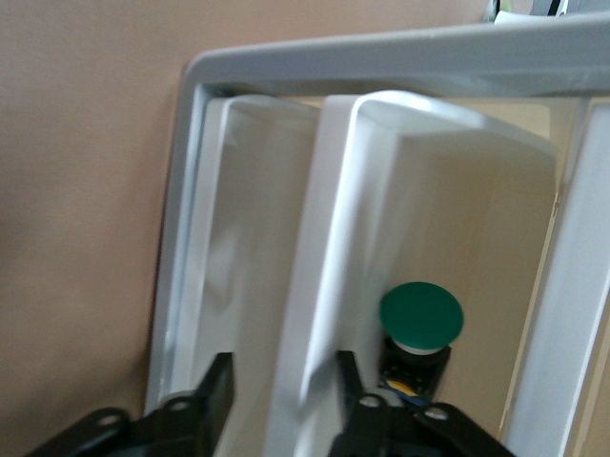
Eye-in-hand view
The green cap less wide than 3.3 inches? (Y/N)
Y
